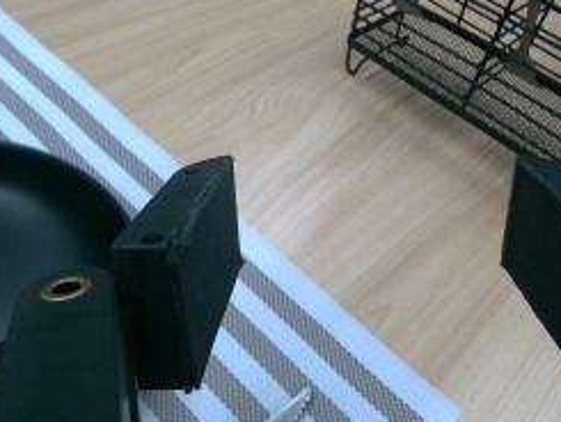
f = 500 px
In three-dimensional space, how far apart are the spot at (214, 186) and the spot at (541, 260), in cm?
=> around 6.5 centimetres
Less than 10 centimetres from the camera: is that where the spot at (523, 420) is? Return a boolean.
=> false
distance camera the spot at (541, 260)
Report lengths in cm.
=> around 9.1 centimetres
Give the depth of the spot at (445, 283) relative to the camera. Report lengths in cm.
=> around 25.7 centimetres
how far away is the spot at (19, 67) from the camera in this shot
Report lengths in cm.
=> around 34.8 centimetres
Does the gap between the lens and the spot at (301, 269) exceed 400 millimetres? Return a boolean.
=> false
